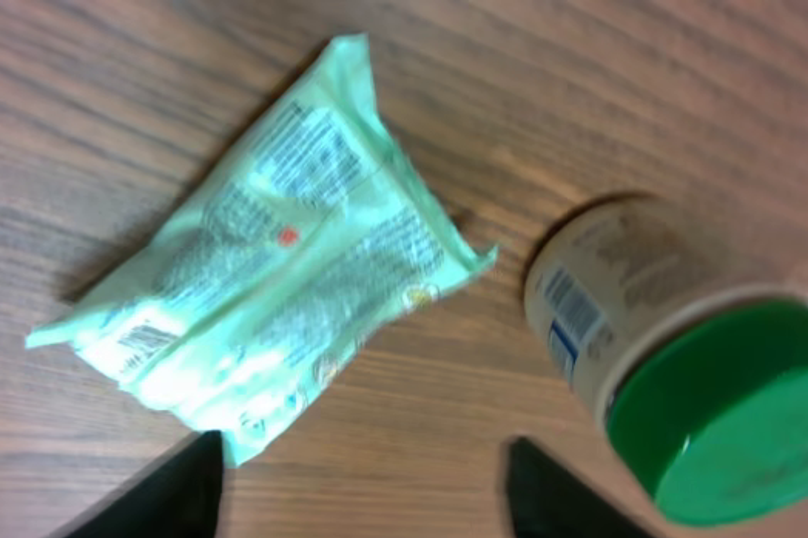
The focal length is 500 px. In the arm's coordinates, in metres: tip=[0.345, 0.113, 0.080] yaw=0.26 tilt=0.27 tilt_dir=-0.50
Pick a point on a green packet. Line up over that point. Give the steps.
Green packet: pixel (310, 245)
Where the gripper would land: (324, 275)
Gap right in the image ≈ -0.004 m
Gap up in the image ≈ 0.009 m
Image right, in the arm's axes = (cos(yaw), sin(yaw)) = (cos(0.26), sin(0.26)) = (0.966, 0.257)
Image up, in the arm's axes = (-sin(yaw), cos(yaw)) = (-0.257, 0.966)
Move = gap right × image right + gap up × image up = -0.004 × (0.966, 0.257) + 0.009 × (-0.257, 0.966) = (-0.006, 0.008) m
New position = tip + move = (0.345, 0.113) + (-0.006, 0.008) = (0.339, 0.121) m
Distance to move = √((-0.006)² + 0.008²) = 0.010 m
Lined up to begin with (within 0.02 m)? 0.010 < 0.02, so yes
